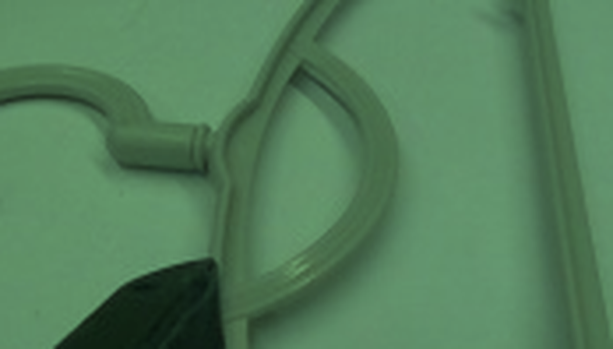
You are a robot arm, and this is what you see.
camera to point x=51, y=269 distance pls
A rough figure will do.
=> 8 in
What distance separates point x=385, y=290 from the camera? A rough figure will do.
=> 8 in
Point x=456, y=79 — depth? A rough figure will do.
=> 11 in
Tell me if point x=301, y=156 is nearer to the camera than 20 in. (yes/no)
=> yes
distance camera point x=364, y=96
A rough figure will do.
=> 10 in
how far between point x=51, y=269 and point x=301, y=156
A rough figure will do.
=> 3 in
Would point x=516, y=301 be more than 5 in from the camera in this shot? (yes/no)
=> yes
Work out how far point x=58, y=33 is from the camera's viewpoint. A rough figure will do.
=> 11 in
